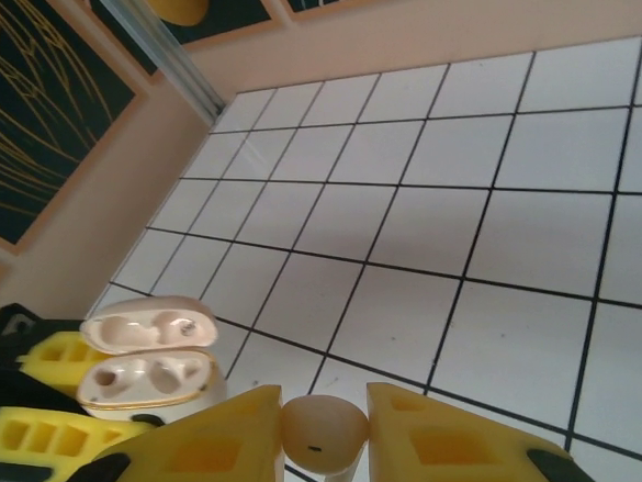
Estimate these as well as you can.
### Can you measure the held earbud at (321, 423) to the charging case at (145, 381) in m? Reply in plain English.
A straight line from the held earbud at (321, 423) to the charging case at (145, 381) would be 0.098 m long.

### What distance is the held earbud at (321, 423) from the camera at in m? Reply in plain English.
The distance between the lens and the held earbud at (321, 423) is 0.085 m.

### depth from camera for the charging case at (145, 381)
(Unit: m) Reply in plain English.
In camera coordinates, the charging case at (145, 381) has a depth of 0.157 m.

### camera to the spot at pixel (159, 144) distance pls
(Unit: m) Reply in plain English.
The spot at pixel (159, 144) lies at roughly 0.773 m from the camera.

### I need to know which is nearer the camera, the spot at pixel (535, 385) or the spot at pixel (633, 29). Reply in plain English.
Looking at the spot at pixel (535, 385) and the spot at pixel (633, 29), what sits nearer the lens is the spot at pixel (535, 385).

